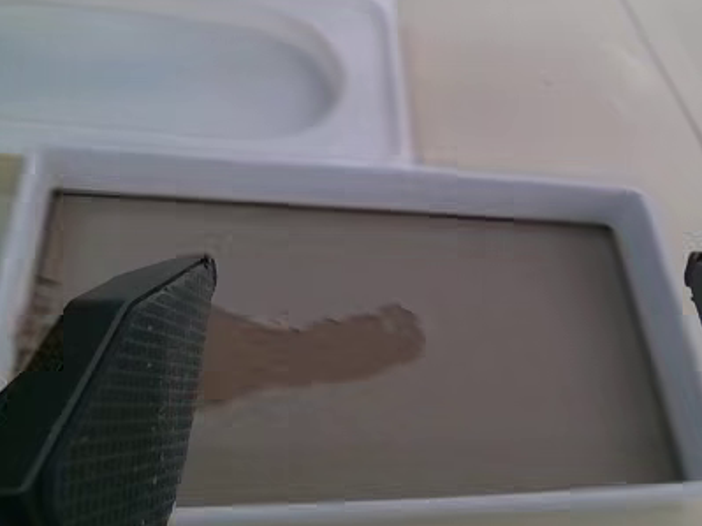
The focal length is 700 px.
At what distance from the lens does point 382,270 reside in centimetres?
20.8

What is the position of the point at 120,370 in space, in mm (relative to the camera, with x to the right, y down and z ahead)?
(-23, 11, 71)

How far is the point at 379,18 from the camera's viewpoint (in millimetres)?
268

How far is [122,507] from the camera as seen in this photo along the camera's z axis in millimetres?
71

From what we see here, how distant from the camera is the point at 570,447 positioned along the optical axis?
7.49 inches

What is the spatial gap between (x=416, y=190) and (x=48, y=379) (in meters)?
0.17

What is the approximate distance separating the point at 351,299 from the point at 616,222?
101 millimetres

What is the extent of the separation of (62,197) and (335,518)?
0.12m

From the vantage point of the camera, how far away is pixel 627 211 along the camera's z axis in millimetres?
236

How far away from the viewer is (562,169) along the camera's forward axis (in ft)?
0.81

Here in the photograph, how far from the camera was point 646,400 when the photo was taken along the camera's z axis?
20.4 centimetres

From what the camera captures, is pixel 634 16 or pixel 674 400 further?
pixel 634 16

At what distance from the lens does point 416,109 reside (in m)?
0.25

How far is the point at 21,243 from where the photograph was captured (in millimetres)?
187

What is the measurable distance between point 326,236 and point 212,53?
0.08 m

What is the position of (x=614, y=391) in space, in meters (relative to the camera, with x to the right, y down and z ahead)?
(0.078, 0.038, 0.203)

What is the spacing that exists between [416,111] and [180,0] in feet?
0.31

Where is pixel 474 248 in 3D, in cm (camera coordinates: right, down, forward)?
(3.9, -0.5, 21.9)

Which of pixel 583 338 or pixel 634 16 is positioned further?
pixel 634 16

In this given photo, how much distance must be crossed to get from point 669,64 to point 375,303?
191 mm
